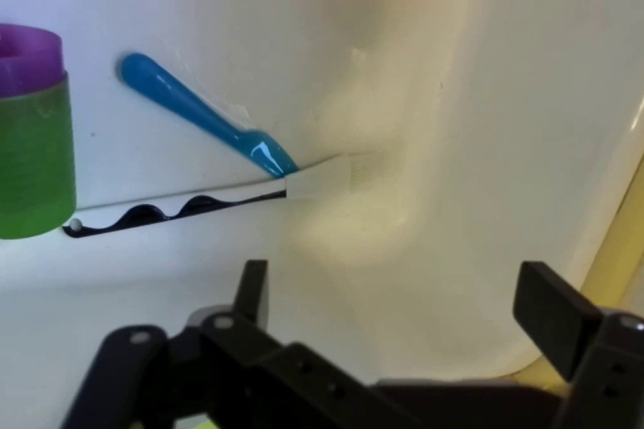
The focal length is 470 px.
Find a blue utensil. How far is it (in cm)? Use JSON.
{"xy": [146, 77], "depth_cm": 30.5}
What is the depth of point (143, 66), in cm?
30.1
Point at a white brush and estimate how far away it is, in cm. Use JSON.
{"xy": [341, 175], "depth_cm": 40.4}
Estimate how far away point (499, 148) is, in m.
0.383
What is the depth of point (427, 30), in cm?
38.5
